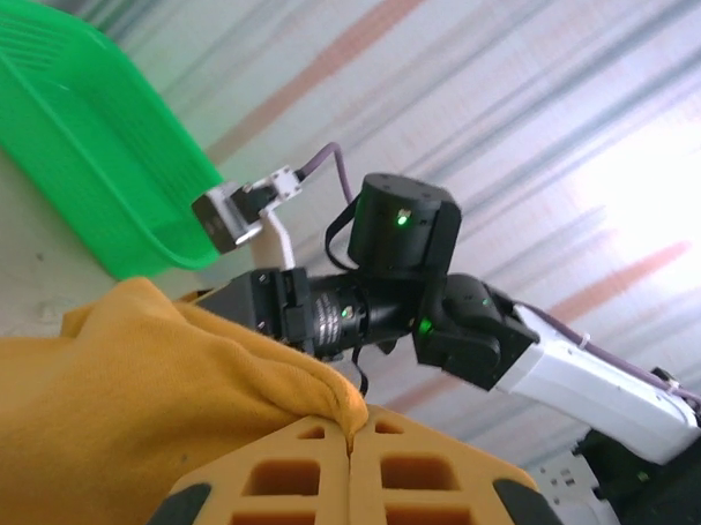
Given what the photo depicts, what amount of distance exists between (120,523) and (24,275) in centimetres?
42.5

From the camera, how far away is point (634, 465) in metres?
0.406

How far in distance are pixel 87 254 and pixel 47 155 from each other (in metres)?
0.116

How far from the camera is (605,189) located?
664mm

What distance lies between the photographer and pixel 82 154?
0.450 m

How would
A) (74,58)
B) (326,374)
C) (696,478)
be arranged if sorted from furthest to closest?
(74,58) > (696,478) > (326,374)

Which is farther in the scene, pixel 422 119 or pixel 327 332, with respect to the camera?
pixel 422 119

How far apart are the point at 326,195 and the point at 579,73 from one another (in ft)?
1.308

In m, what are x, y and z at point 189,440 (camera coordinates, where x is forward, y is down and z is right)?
(0.100, 0.040, -0.036)

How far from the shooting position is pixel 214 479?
2.54 inches

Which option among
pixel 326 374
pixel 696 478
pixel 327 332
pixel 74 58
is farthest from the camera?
pixel 74 58

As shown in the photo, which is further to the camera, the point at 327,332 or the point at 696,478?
the point at 696,478

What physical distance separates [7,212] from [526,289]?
2.269 ft

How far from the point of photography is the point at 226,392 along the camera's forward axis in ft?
0.317

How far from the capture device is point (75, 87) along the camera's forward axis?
65.3 centimetres

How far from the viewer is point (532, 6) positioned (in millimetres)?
607

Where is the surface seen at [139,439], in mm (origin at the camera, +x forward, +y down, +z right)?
(99, 39, -47)

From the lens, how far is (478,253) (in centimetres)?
71.0

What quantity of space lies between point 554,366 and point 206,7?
0.652 metres

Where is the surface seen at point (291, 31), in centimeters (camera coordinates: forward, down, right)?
(64.4, -33.3, -8.5)

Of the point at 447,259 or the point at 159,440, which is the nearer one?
the point at 159,440

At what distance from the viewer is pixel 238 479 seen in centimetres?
6.4

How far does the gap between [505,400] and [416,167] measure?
426 millimetres
